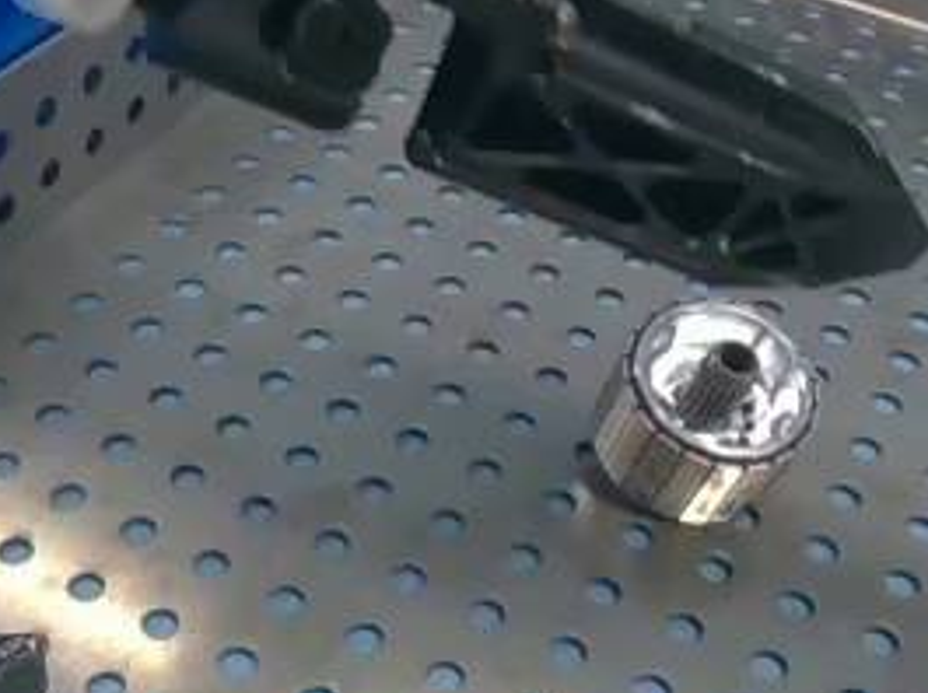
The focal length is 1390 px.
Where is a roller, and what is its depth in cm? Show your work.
Location: (709, 400)
Endpoints: (651, 512), (759, 312)
Span in pixels = √((759 − 651)² + (512 − 312)²) = 227 px
Real span ≈ 4.4 cm
Distance from the camera = focal length × real span / span in pixels = 1390 × 4.4 / 227 = 26.9 cm
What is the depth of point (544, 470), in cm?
27.4
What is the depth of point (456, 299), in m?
0.306
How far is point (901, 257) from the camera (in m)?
0.188
